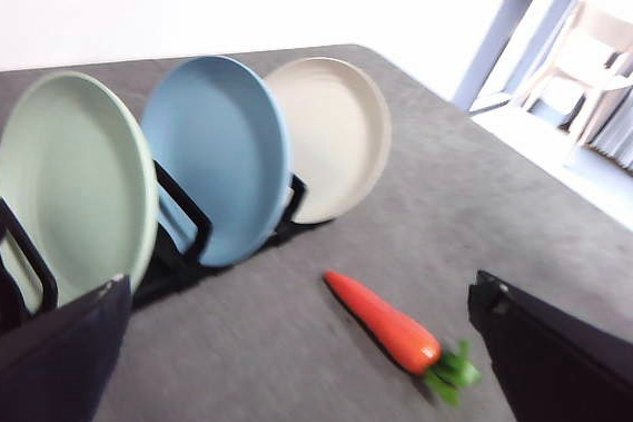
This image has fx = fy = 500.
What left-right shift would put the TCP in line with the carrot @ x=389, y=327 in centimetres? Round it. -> right: 9
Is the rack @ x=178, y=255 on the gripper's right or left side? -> left
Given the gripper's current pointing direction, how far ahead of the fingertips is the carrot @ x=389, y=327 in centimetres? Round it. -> 32
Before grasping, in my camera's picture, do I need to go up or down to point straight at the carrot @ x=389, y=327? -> down
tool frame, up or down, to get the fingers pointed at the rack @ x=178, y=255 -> down
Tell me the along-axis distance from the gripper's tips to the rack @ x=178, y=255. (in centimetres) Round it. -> 33
